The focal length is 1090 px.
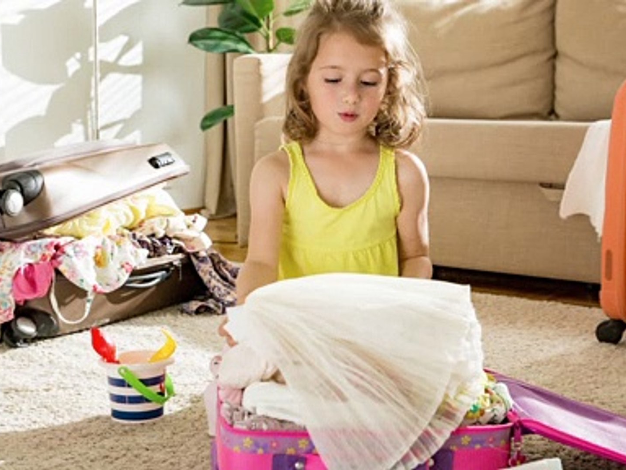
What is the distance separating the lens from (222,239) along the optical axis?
368cm

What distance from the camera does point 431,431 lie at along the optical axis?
49.6 inches

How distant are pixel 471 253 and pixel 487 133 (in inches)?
13.2

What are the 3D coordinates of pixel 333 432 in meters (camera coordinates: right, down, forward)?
(0.02, 0.22, 1.23)

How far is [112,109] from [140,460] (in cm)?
257

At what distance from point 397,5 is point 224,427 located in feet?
7.64

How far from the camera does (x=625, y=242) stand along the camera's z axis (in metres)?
2.03

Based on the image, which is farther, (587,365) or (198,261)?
(198,261)

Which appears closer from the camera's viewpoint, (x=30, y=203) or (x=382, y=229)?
(x=382, y=229)

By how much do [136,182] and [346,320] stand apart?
1.19m

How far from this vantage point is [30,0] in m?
3.51

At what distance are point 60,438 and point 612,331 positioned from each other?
1.11 meters

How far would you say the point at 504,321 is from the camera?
2367 mm

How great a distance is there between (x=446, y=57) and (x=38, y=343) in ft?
5.37

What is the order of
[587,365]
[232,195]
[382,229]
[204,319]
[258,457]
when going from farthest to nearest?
[232,195], [204,319], [587,365], [382,229], [258,457]

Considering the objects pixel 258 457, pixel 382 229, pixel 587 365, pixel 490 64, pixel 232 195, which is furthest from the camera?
pixel 232 195

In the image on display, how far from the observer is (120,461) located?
4.88 ft

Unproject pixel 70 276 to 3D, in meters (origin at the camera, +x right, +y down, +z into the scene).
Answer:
(-0.47, 0.08, 2.14)

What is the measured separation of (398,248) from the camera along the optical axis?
5.59 ft

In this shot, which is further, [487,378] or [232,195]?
[232,195]

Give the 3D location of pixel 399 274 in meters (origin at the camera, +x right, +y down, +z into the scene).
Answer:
(0.14, 0.06, 1.70)

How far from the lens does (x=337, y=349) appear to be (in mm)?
1265

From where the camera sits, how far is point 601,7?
301 cm
